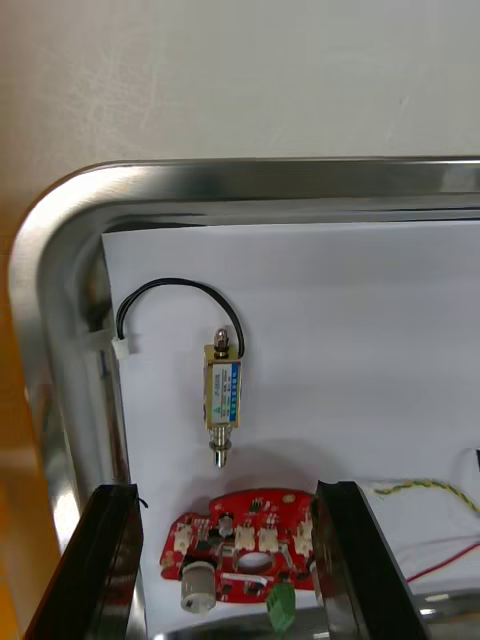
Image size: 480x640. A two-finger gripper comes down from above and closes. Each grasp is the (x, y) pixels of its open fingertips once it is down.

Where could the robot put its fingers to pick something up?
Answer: [[174, 391], [262, 396]]

